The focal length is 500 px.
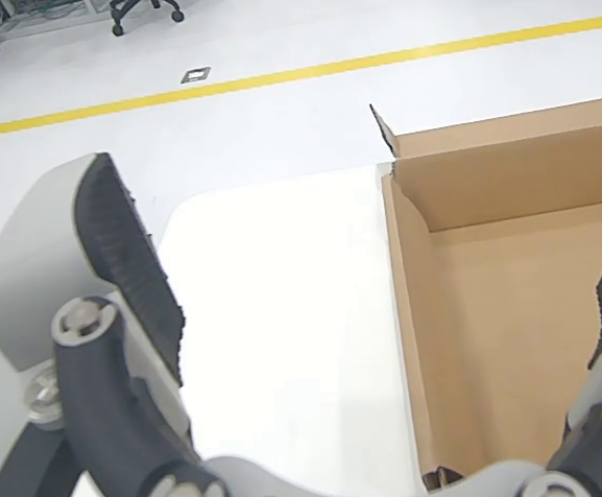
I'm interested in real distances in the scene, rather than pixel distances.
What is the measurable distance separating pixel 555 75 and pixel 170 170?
58.46 inches

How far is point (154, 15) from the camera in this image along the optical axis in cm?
311.0

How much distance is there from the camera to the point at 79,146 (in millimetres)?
2197

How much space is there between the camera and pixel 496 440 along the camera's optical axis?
280mm

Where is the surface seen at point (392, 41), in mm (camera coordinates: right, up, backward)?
(410, 936, -2139)

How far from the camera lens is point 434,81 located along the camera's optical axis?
6.076ft

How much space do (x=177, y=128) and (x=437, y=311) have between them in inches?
76.50

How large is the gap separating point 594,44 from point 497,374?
6.501ft

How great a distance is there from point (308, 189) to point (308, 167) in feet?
4.061

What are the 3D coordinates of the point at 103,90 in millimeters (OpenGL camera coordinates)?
(-987, 789, -2532)

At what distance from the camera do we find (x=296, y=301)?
16.00 inches

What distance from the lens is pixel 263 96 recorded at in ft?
6.823

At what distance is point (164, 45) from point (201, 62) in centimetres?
40.9

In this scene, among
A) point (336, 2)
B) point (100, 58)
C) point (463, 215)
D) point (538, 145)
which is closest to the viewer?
point (538, 145)

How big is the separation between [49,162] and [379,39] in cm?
152.7

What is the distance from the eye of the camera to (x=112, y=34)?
3021mm

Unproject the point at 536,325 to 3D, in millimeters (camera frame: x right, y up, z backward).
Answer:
(154, -52, -319)

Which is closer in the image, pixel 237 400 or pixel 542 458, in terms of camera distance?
pixel 542 458

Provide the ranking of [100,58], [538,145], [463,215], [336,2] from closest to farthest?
[538,145] < [463,215] < [336,2] < [100,58]

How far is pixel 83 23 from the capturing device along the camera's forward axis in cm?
328.1

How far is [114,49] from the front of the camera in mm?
2856

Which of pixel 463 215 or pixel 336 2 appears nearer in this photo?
pixel 463 215
